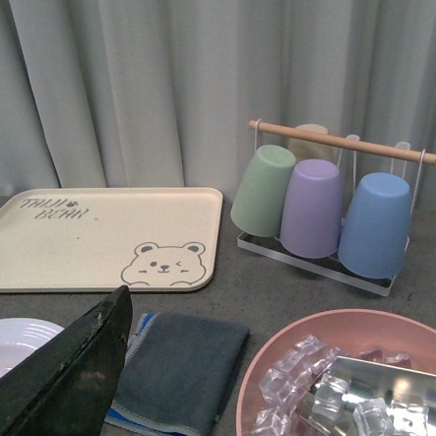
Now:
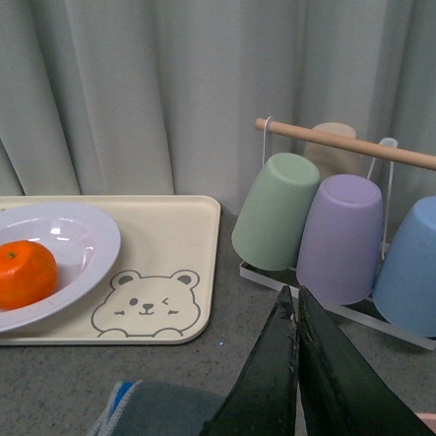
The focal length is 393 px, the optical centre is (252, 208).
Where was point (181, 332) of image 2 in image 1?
[191, 284]
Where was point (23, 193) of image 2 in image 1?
[60, 186]
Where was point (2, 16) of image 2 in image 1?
[54, 44]
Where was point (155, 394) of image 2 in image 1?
[172, 319]
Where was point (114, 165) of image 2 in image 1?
[135, 162]
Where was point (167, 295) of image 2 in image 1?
[180, 259]
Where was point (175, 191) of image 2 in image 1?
[185, 184]
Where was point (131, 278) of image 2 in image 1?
[151, 247]
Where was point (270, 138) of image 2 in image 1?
[260, 136]
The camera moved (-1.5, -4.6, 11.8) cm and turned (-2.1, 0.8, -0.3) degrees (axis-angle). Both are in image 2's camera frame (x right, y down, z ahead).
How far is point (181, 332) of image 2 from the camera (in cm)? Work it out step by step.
In image 1: (191, 284)
Lens distortion: small
With the camera's turn undone = (191, 284) rotated by (2.1, -0.8, 0.3) degrees = (185, 269)
Parallax in y = 269 − 332 = -63 px
Pixels from centre = 269 − 208 = 61 px
Depth = (focal length × move down − pixels from centre × move ahead) ÷ parallax = (393 × (-4.6) − 61 × 11.8) ÷ (-63) = (-1807.8 − 719.8) ÷ (-63) = -2527.6 ÷ (-63) = 40.1 cm
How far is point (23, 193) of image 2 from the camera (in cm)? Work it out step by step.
In image 1: (60, 186)
Lens distortion: small
With the camera's turn undone = (60, 186) rotated by (2.1, -0.8, 0.3) degrees = (53, 170)
Parallax in x = 53 − 23 = 30 px
Pixels from centre = 53 − 252 = -199 px
Depth = (focal length × move right − pixels from centre × move ahead) ÷ parallax = (393 × (-1.5) − (-199) × 11.8) ÷ 30 = (-589.5 − (-2348.2)) ÷ 30 = 1758.7 ÷ 30 = 58.6 cm
